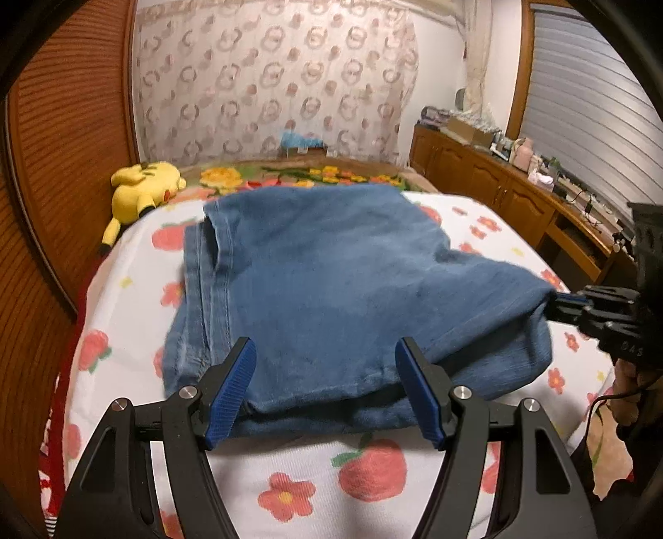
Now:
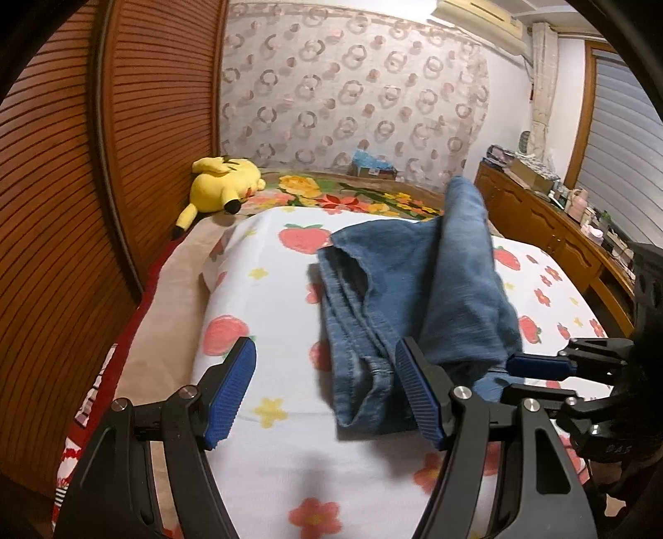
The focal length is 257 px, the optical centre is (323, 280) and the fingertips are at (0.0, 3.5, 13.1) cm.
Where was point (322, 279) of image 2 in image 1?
[183, 273]
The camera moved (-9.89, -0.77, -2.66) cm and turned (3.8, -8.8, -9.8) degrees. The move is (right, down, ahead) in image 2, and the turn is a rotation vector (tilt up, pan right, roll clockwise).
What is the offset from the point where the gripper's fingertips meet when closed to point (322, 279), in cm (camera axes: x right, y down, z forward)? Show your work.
Match in image 1: (183, 273)
Lens distortion: too large to triangulate
Depth ≈ 25.0 cm
Right of the camera = (x - centre x) * depth / focal length = (322 - 323) * 25.0 / 257 = -0.1 cm
Down from the camera = (y - centre y) * depth / focal length = (279 - 280) * 25.0 / 257 = -0.1 cm
Offset = (right, down, depth) - fingertips = (-0.1, -0.1, 25.0) - (0.0, 3.5, 13.1) = (-0.1, -3.6, 11.9) cm
Would the fingertips close on that exact spot? no
